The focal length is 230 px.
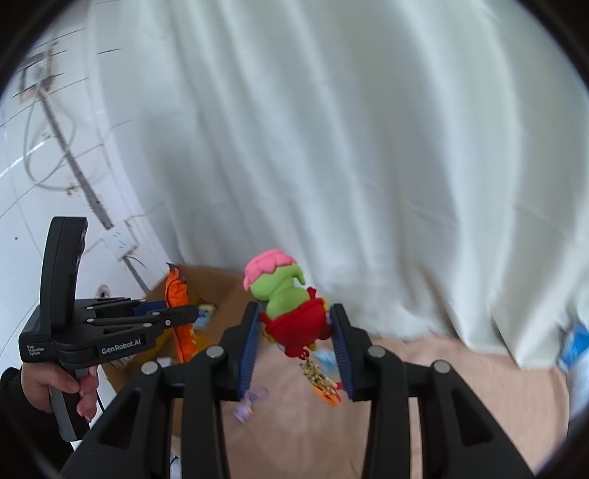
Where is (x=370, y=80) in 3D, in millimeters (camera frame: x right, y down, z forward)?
(89, -203, 201)

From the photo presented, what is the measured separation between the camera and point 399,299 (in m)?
0.41

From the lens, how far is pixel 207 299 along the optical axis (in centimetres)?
56.6

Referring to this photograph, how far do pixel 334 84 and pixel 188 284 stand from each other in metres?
0.56

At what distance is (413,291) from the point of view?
366 mm

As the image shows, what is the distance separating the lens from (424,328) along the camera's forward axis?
0.40 meters

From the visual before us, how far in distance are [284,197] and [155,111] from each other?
0.27 metres

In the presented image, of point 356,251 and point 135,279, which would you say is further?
point 135,279

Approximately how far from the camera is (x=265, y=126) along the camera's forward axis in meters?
0.27

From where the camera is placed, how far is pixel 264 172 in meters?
0.31

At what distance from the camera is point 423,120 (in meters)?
0.18

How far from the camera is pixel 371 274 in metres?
0.39

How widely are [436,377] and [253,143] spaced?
320 mm

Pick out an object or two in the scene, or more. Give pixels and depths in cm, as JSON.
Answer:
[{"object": "plush keychain", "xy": [284, 295], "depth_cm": 12.0}]

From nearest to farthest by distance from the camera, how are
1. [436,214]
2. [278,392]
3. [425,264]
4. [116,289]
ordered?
[436,214]
[425,264]
[278,392]
[116,289]

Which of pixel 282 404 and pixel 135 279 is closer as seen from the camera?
pixel 282 404

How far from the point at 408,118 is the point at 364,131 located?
74 millimetres

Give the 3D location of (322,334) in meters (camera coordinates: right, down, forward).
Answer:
(0.015, 0.044, 0.115)
